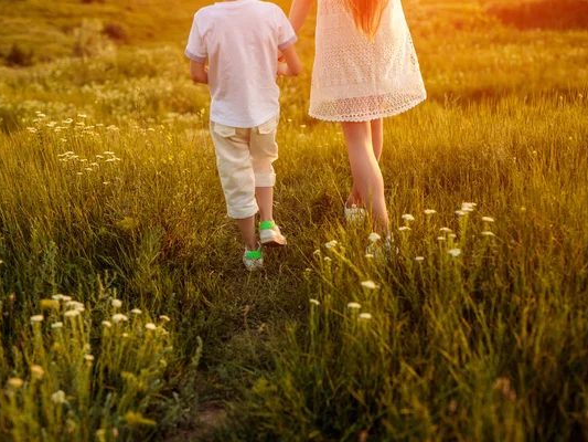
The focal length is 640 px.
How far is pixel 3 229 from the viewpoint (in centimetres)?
396

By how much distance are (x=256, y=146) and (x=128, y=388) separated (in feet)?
6.27

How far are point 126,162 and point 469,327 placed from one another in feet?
10.2

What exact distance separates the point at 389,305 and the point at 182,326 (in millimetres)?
1170

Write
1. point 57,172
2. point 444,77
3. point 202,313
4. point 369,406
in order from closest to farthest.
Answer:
point 369,406
point 202,313
point 57,172
point 444,77

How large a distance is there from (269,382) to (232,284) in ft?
4.20

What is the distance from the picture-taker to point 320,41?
4.02 m

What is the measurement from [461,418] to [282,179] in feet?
12.4

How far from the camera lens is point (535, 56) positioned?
42.2ft

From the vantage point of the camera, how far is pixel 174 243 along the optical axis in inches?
158

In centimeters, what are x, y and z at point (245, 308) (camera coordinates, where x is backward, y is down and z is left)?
(-348, 48, 26)

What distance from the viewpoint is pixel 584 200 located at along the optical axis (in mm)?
3280

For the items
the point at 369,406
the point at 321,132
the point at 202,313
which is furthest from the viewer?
the point at 321,132

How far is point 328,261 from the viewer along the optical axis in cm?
316

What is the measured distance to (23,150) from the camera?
17.4ft

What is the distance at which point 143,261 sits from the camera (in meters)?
3.70

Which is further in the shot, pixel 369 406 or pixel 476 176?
pixel 476 176

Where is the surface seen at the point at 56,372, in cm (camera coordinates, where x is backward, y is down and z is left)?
(-263, 62, 97)

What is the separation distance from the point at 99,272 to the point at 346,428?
6.59 ft

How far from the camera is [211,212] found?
182 inches

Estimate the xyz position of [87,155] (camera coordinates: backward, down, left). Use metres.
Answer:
(-5.18, -0.53, 1.66)

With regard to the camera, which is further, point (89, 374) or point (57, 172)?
point (57, 172)

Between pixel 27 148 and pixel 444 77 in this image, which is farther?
pixel 444 77
